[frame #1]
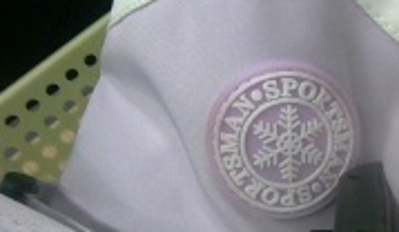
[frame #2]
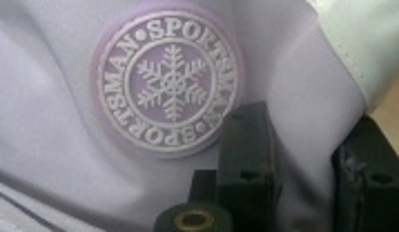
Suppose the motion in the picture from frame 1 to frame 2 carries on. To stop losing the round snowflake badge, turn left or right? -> left
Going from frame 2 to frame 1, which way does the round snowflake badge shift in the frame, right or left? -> right
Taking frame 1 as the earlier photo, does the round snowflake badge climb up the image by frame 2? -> yes
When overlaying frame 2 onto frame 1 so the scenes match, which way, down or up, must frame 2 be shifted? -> down
